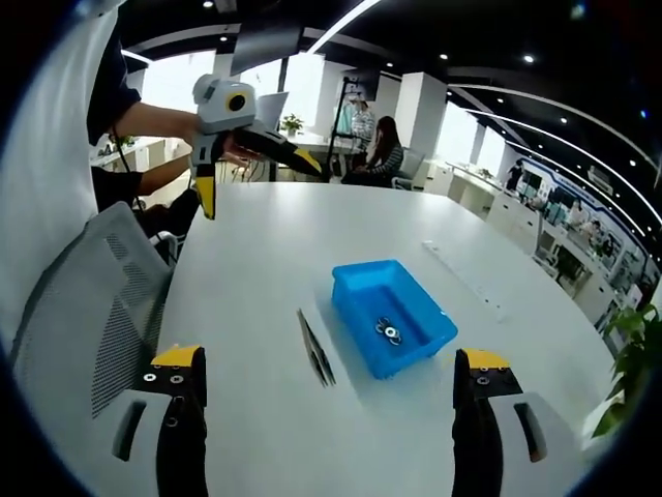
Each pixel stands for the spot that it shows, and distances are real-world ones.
Straight-line distance, the point at 421,96 to the point at 249,302: 4.46 m.
Straight-line distance, the point at 361,324 to the point at 327,108: 4.34 m.
Straight-line distance, the point at 298,156 to the point at 304,144: 2.07 m.
Measured from the camera, the point at 327,108 is 3.53 m away.
